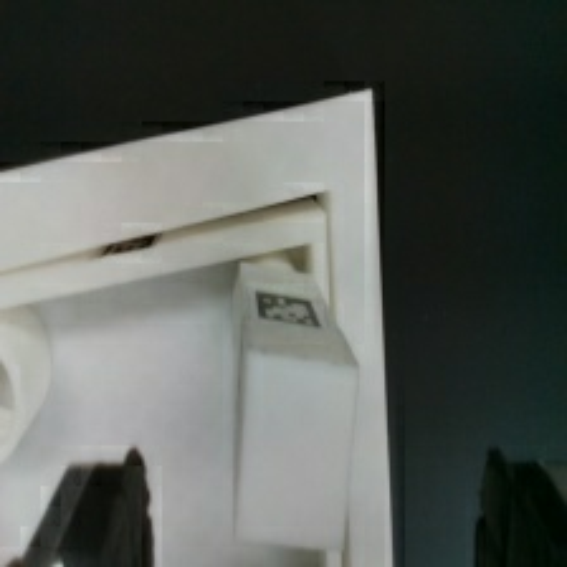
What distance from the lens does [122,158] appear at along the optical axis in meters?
0.15

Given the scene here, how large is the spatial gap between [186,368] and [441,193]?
0.14 m

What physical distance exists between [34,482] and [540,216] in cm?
26.1

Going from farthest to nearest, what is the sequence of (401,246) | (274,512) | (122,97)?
1. (401,246)
2. (122,97)
3. (274,512)

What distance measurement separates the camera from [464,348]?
0.697ft

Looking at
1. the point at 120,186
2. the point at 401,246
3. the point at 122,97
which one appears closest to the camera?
the point at 120,186

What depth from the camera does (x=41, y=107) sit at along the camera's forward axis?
0.17m

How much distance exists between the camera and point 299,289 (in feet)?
0.49

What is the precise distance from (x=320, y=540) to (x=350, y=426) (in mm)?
20

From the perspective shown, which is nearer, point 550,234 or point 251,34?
point 251,34

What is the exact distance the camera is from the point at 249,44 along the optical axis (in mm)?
179

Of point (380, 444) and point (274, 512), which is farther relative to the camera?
point (380, 444)

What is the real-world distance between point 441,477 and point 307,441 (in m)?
0.14

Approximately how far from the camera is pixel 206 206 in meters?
0.16

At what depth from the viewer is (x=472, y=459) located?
0.22 m

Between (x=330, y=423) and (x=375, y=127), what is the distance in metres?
0.11

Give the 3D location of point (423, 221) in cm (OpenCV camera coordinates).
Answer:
(6.8, -1.6, 20.1)

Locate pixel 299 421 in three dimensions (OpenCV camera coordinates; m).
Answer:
(0.003, 0.021, 0.104)

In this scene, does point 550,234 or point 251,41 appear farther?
point 550,234

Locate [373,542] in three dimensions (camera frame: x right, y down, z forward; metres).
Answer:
(0.040, 0.069, 0.186)

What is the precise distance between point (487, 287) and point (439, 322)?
0.03 metres

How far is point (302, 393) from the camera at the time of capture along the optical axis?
10.3cm

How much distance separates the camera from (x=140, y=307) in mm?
184
